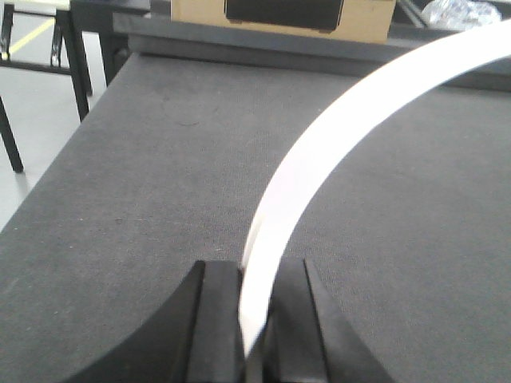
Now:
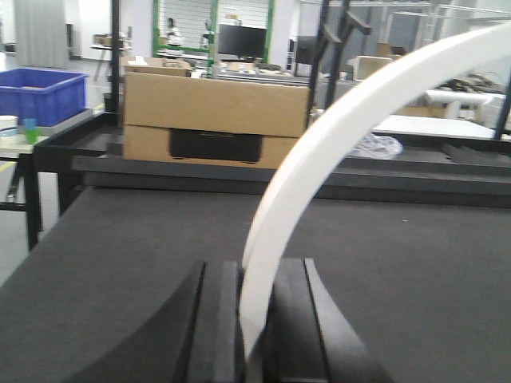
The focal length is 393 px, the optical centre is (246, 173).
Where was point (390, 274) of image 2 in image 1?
[495, 183]
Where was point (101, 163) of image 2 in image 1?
[146, 24]
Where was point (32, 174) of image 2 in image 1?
[73, 34]
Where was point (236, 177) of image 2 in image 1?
[306, 50]
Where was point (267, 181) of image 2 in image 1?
[344, 58]
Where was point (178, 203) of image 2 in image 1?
[237, 80]
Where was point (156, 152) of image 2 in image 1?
[210, 12]
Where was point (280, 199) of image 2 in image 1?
moved
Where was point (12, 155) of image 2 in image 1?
[50, 11]
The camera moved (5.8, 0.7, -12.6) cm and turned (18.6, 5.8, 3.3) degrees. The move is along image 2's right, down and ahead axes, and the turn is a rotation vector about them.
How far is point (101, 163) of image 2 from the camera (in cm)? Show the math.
In image 1: (146, 24)
Lens distortion: small
Without the rotation = (146, 24) rotated by (-18.6, -5.8, -3.3) degrees = (105, 163)
Parallax in x = 105 - 101 = 4 px, too small to triangulate
Depth by eye ≈ 98.3 cm
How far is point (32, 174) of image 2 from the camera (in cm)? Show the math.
In image 1: (73, 34)
Lens distortion: small
Without the rotation = (73, 34) rotated by (-18.6, -5.8, -3.3) degrees = (30, 175)
Parallax in x = 30 - 32 = -2 px, too small to triangulate
Depth by eye ≈ 141.4 cm
